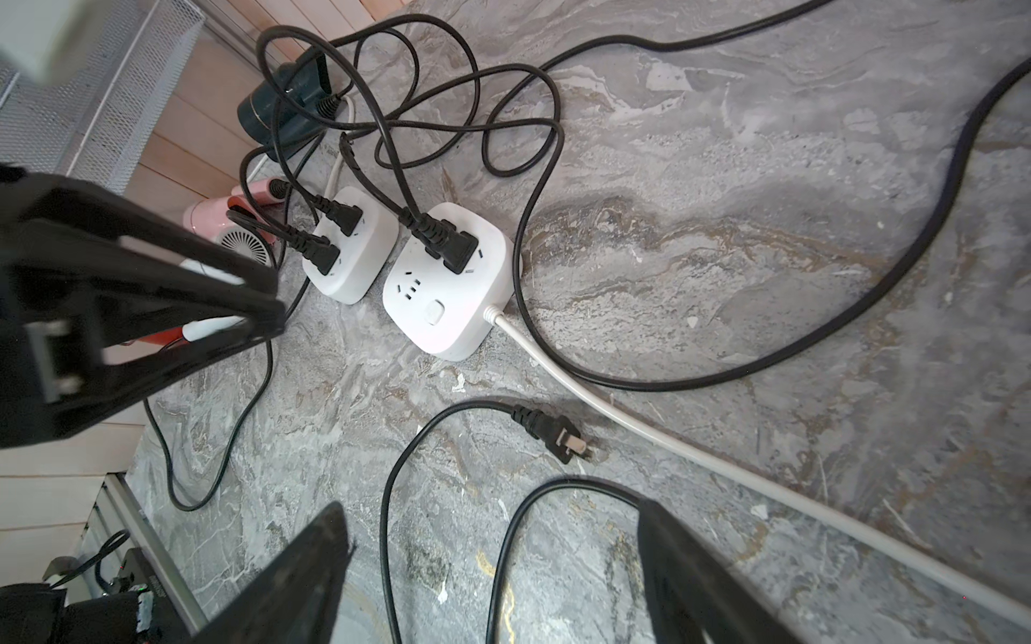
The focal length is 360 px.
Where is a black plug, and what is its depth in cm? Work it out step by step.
Position in the image: (556, 430)
Opposite edges: (529, 409), (582, 455)
Size in pixels = √((582 - 529)² + (455 - 409)²) = 70 px
Real size ≈ 3.9 cm
Depth = focal length × real size / size in pixels = 360 × 3.9 / 70 = 20.1 cm
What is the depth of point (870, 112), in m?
0.18
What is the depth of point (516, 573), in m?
0.21
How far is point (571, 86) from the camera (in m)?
0.29
